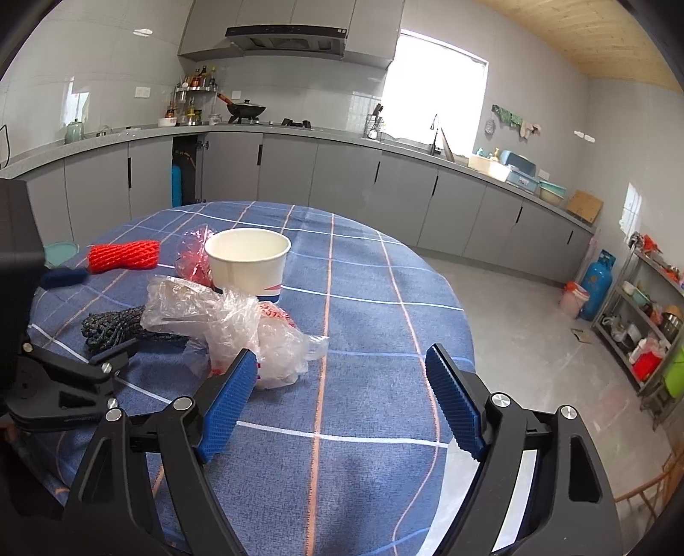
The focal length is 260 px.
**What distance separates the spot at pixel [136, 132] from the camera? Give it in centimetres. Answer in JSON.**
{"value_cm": 80.1}

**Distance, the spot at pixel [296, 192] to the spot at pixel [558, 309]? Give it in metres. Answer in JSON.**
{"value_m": 2.439}

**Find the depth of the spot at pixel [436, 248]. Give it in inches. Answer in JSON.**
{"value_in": 78.8}

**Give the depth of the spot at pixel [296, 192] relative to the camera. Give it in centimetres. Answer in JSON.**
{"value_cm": 178.1}

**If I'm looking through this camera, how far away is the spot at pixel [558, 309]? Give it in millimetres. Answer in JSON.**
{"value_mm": 1758}

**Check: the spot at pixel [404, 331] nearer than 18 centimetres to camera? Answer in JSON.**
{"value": false}

